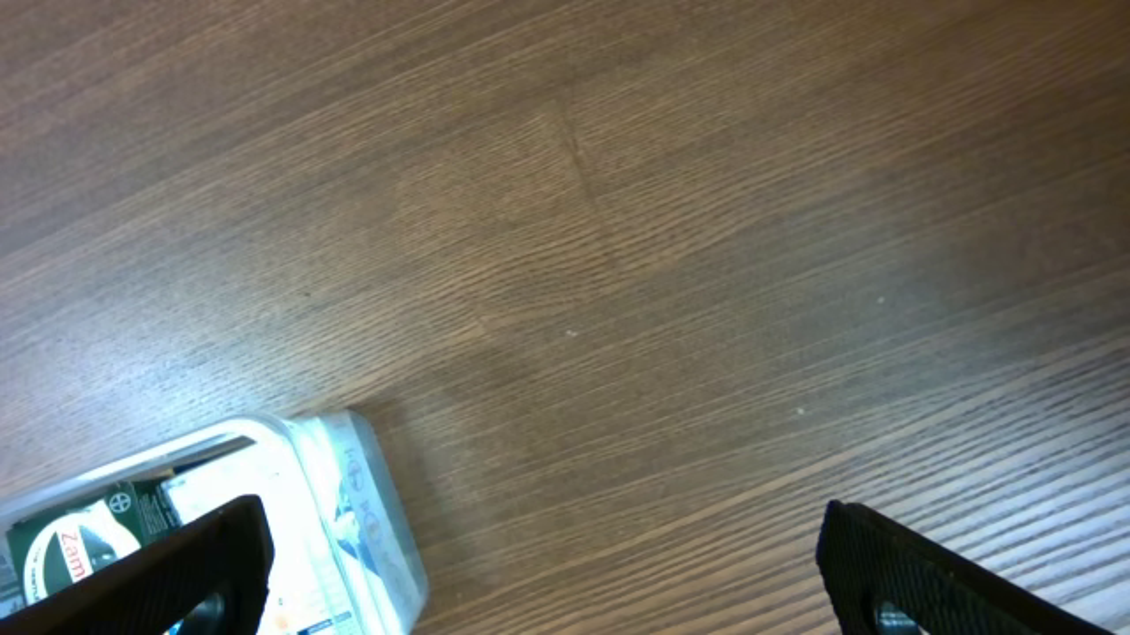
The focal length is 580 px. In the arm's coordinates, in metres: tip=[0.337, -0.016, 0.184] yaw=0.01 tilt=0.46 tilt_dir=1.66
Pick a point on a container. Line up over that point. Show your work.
Container: pixel (346, 582)
Where the gripper would land: (577, 397)
Offset right in the picture ≈ -0.101 m
Offset up in the picture ≈ -0.078 m
Picture right, in the arm's axes = (cos(yaw), sin(yaw)) = (cos(0.01), sin(0.01)) = (1.000, 0.010)
Picture up, in the arm's axes = (-sin(yaw), cos(yaw)) = (-0.010, 1.000)
Move = offset right · picture right + offset up · picture up = -0.101 · (1.000, 0.010) + (-0.078) · (-0.010, 1.000) = (-0.100, -0.079) m
Target = tip + move = (0.337, -0.016) + (-0.100, -0.079) = (0.237, -0.095) m
Distance to move = √((-0.100)² + (-0.079)²) = 0.127 m
Lined up already (within 0.02 m)? 0.127 ≥ 0.02, so no
